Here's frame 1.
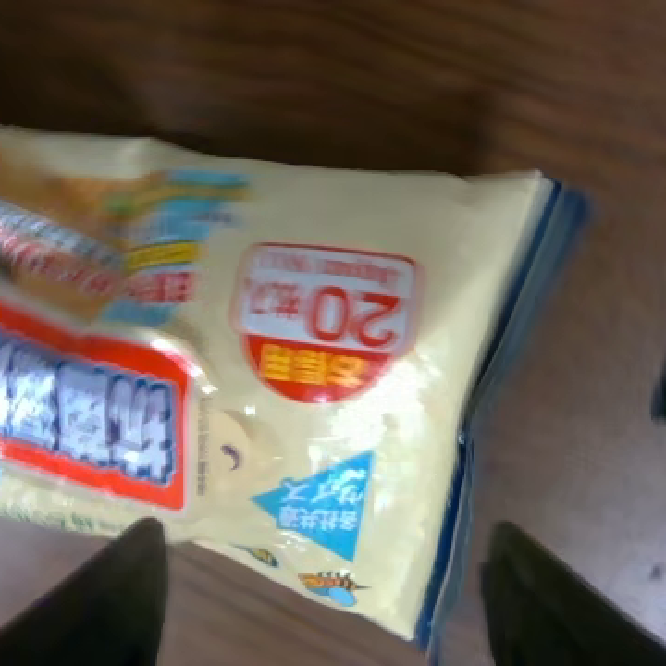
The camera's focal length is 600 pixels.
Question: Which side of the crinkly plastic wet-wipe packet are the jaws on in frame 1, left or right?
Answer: right

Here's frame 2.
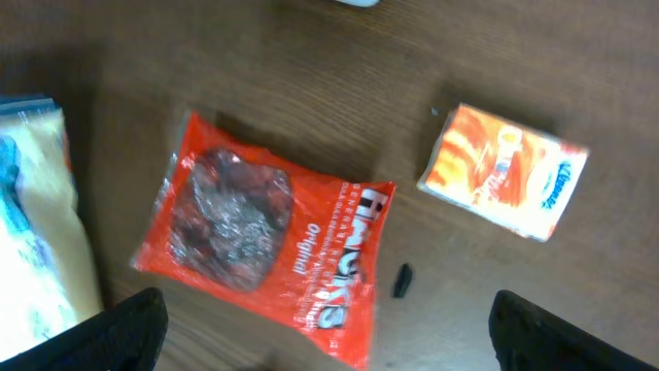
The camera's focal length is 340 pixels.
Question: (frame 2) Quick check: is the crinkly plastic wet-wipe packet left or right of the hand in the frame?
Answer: right

